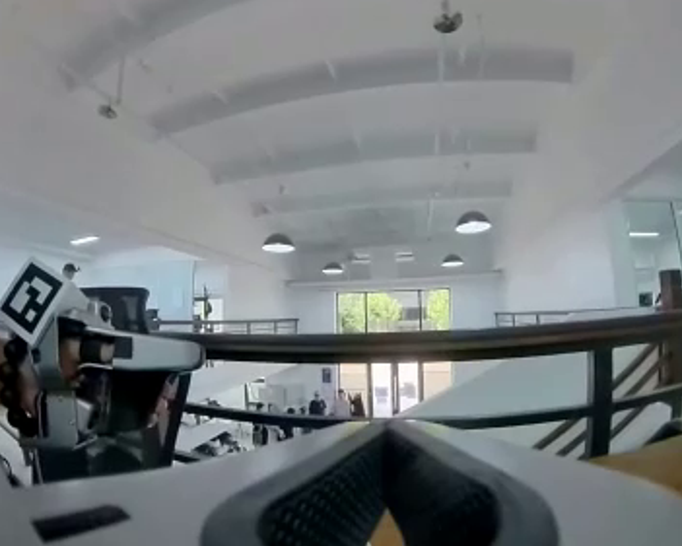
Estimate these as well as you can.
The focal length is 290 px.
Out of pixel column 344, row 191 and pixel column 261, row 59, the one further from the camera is pixel column 344, row 191.
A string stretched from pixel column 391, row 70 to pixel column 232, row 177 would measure 11 feet.
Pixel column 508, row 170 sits 14 feet from the camera.
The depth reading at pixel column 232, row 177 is 17 feet.
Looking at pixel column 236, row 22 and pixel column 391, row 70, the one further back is pixel column 391, row 70.
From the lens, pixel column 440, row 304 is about 20 feet away.
